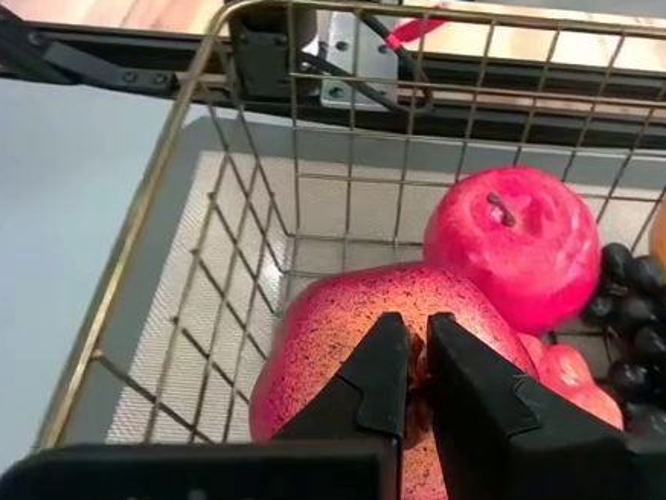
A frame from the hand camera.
Please report the distance between the lens and point <386, 372>. Give it in metres. Reply in plain English.
Answer: The z-distance from the camera to point <386, 372> is 0.075 meters.
Compare the depth of point <200, 339> and point <5, 70>. Which is farther? Reply in plain English.
Answer: Of the two, point <200, 339> and point <5, 70>, the farther is point <5, 70>.
For this image, determine the depth of point <310, 419>. Give it in metres. Reply in plain English.
Answer: From where the picture was taken, point <310, 419> is about 0.063 meters away.
